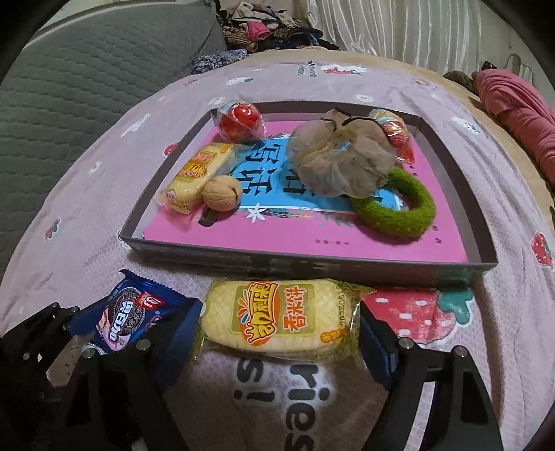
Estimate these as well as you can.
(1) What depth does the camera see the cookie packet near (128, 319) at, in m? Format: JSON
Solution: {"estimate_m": 0.112}
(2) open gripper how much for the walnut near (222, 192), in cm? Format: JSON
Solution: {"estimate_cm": 3.2}
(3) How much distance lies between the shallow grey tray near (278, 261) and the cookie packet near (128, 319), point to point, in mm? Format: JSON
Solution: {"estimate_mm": 109}
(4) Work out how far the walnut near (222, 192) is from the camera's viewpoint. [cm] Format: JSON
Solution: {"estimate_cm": 15.8}
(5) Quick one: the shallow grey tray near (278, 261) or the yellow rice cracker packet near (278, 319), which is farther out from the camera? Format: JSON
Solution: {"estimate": "shallow grey tray"}
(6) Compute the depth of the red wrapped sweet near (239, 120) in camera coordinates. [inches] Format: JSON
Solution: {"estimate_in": 7.9}
